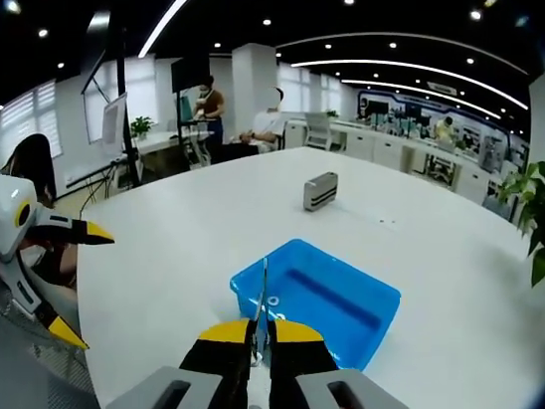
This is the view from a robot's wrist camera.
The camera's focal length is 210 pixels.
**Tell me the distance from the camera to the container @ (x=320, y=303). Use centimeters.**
25.1 cm

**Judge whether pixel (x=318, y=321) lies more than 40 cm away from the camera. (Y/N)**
N

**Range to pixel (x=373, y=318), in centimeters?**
21.8 cm

